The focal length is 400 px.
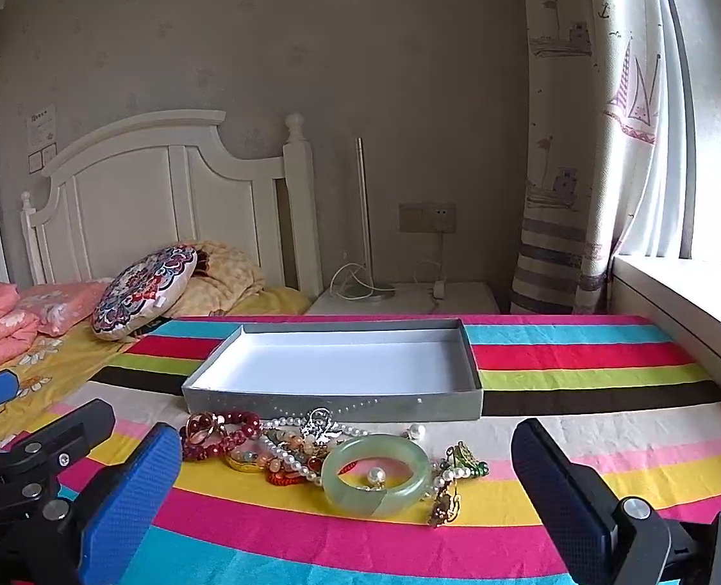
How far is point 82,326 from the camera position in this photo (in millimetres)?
1129

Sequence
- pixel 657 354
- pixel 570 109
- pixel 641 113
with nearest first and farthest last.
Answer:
pixel 657 354 < pixel 641 113 < pixel 570 109

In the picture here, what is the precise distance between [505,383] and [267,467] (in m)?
0.257

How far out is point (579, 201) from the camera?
0.771 metres

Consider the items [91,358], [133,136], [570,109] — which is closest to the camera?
[570,109]

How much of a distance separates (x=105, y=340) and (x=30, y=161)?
51.36 inches

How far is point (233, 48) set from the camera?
1.126 meters

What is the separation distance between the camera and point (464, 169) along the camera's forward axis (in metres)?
1.131

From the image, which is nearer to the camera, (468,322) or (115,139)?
(468,322)

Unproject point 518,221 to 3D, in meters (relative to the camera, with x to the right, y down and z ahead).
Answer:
(0.490, -0.223, 1.147)

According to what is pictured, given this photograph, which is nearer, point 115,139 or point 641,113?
point 641,113

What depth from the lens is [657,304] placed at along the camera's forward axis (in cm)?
48.6

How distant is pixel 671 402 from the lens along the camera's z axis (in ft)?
1.009

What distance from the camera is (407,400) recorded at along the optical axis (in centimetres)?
33.5

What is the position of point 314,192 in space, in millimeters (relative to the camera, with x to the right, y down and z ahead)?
(-143, -321, 1231)

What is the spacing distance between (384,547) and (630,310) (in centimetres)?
60.5

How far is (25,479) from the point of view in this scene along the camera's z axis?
0.086m

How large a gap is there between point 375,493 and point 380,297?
90.6cm

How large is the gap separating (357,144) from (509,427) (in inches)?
37.55

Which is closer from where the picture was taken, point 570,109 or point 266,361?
point 266,361

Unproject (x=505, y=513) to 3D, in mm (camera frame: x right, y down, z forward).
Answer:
(102, 150, 228)

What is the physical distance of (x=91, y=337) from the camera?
1.037m

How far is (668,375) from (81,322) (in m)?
1.594
